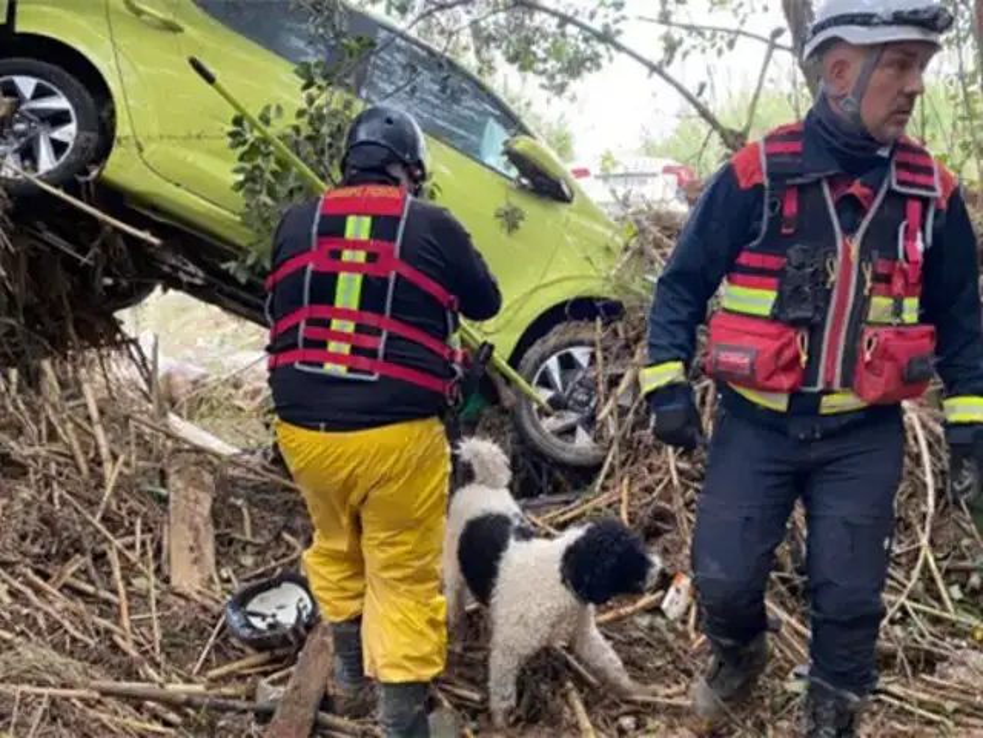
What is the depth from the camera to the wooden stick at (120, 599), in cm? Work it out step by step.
Edges: (112, 545), (129, 642)
True size across the line of sight ≈ 39.5 cm
Size in the image = √((129 − 112)² + (642 − 545)²) = 98 px
Focal length ≈ 1160 px
Depth = focal length × true size / size in the image = 1160 × 39.5 / 98 = 467.6 cm
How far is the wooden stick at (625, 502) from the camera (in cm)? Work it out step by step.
Edges: (625, 475), (624, 523)
True size across the line of sight ≈ 22.0 cm
Size in the image = √((625 − 624)² + (523 − 475)²) = 48 px
Depth = focal length × true size / size in the image = 1160 × 22.0 / 48 = 531.7 cm
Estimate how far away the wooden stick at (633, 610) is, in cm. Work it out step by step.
Edges: (597, 622), (662, 596)
True size across the line of sight ≈ 28.4 cm
Size in the image = √((662 − 597)² + (622 − 596)²) = 70 px
Depth = focal length × true size / size in the image = 1160 × 28.4 / 70 = 470.6 cm
